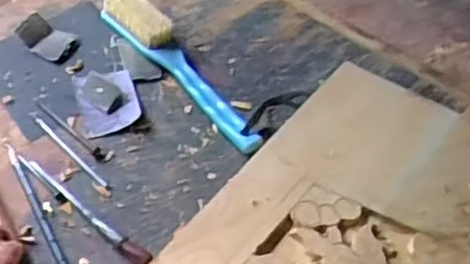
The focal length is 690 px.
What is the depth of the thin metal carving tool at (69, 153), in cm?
61.1
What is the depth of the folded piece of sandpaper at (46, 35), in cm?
68.5
